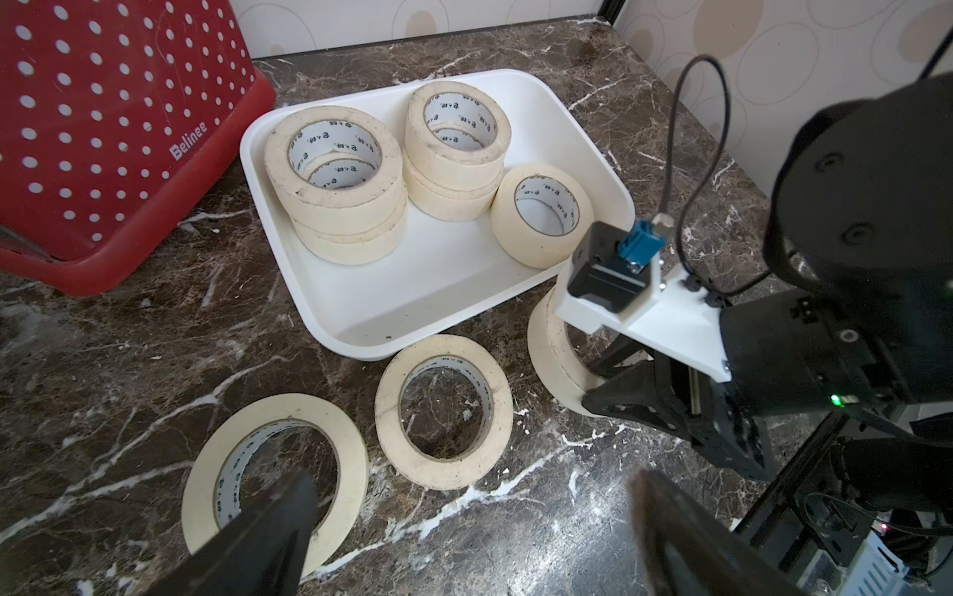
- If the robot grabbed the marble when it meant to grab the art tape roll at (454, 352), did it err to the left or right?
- left
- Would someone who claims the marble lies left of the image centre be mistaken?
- no
